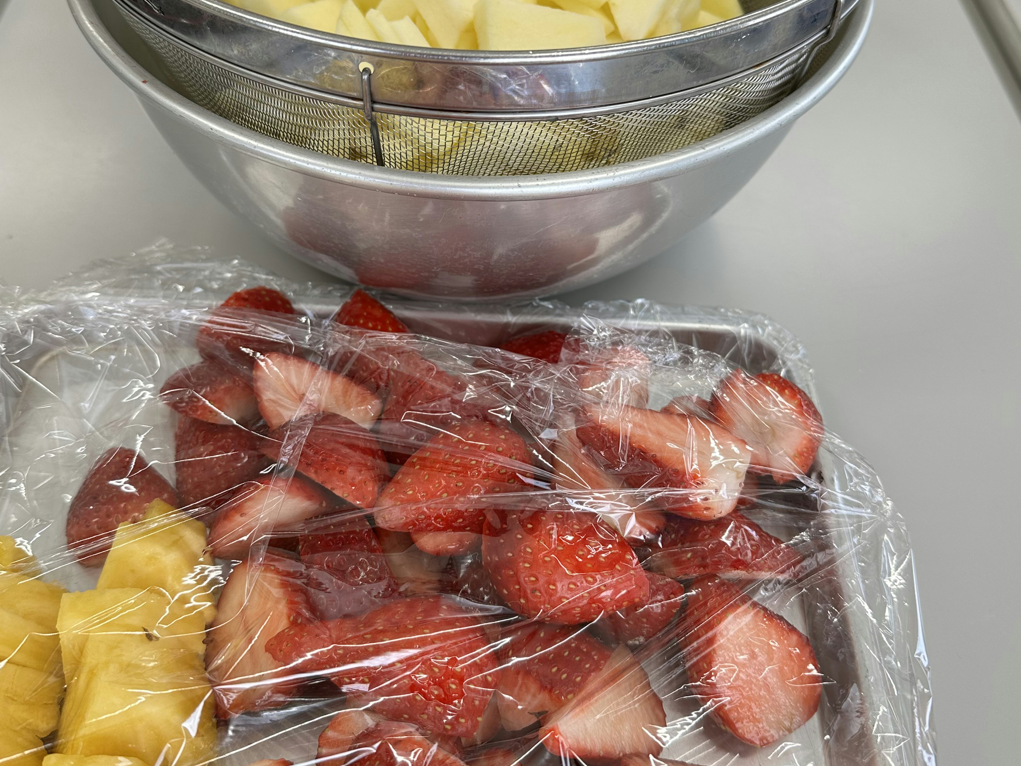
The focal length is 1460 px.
[request] What's the biggest dimension of the pale yellow fruit piece at pixel <532, 27>?
[reply] Approximately 1.5 in
[request] Checking: how far is the stainless steel mixing bowl at pixel <450, 212> from the pale yellow fruit piece at pixel <532, 27>?
[reply] Approximately 2.7 in
